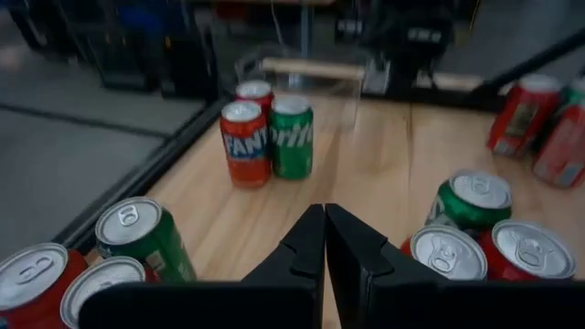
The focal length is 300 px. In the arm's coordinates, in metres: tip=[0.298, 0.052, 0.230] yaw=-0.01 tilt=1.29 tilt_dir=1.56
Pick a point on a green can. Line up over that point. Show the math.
Green can: pixel (137, 233)
Spot straight below the gripper: below the picture
Error right in the picture ≈ -0.143 m
Error up in the picture ≈ 0.090 m
Picture right, in the arm's axes = (cos(yaw), sin(yaw)) = (cos(-0.01), sin(-0.01)) = (1.000, -0.010)
Picture up, in the arm's axes = (-sin(yaw), cos(yaw)) = (0.010, 1.000)
Move = error right × picture right + error up × picture up = -0.143 × (1.000, -0.010) + 0.090 × (0.010, 1.000) = (-0.142, 0.091) m
Target = tip + move = (0.298, 0.052) + (-0.142, 0.091) = (0.156, 0.143) m
Length of the move = √((-0.142)² + 0.091²) = 0.169 m
Lined up to begin with (within 0.02 m)? 0.169 ≥ 0.02, so no
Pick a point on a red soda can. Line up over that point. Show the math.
Red soda can: pixel (242, 123)
Spot straight below the gripper: below the picture
Error right in the picture ≈ -0.080 m
Error up in the picture ≈ 0.269 m
Picture right, in the arm's axes = (cos(yaw), sin(yaw)) = (cos(-0.01), sin(-0.01)) = (1.000, -0.010)
Picture up, in the arm's axes = (-sin(yaw), cos(yaw)) = (0.010, 1.000)
Move = error right × picture right + error up × picture up = -0.080 × (1.000, -0.010) + 0.269 × (0.010, 1.000) = (-0.077, 0.270) m
Target = tip + move = (0.298, 0.052) + (-0.077, 0.270) = (0.221, 0.322) m
Length of the move = √((-0.077)² + 0.270²) = 0.281 m
Lined up to begin with (within 0.02 m)? 0.281 ≥ 0.02, so no
